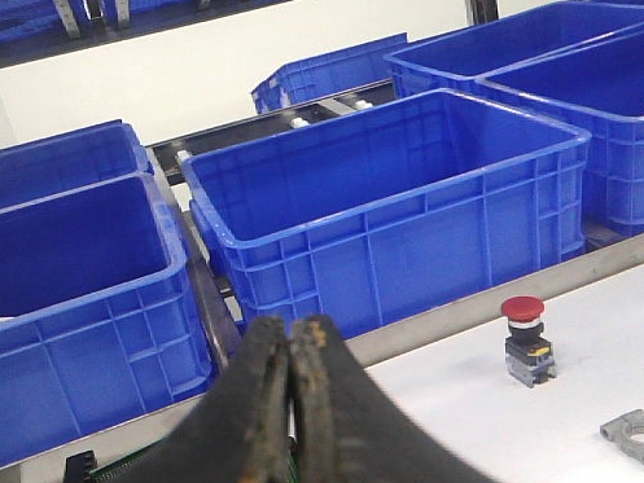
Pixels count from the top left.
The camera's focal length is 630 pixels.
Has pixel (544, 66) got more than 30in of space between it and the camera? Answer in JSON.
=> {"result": true}
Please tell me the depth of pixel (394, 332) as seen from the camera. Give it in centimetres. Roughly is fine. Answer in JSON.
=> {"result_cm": 71}
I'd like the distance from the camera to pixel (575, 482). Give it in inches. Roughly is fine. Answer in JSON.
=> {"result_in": 20}
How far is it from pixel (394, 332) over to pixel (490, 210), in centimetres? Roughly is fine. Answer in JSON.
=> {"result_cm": 17}
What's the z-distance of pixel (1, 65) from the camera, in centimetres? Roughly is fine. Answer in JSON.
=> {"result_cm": 220}
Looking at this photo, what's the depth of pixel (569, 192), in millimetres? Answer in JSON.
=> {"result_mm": 739}
